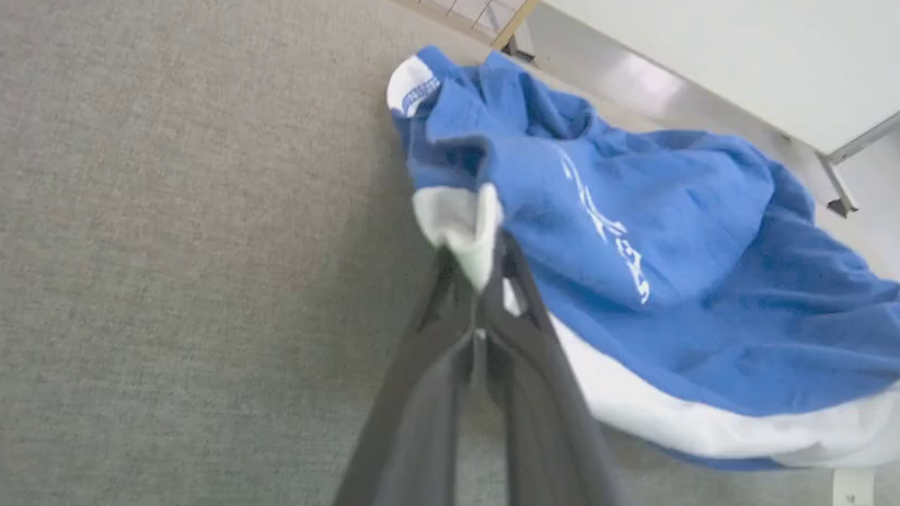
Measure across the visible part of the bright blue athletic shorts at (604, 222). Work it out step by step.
Real size ≈ 25.5 cm
Edge pixels: (406, 59), (894, 461)
Size in pixels = √((894 − 406)² + (461 − 59)²) = 632 px
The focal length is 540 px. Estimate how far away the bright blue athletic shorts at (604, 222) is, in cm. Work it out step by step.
Distance from the camera = focal length × real size / size in pixels = 540 × 25.5 / 632 = 21.8 cm
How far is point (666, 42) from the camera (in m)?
1.168
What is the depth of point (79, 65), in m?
0.179
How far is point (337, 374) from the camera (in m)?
0.170
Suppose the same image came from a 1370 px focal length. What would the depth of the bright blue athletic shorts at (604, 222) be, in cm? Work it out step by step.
Distance from the camera = focal length × real size / size in pixels = 1370 × 25.5 / 632 = 55.3 cm
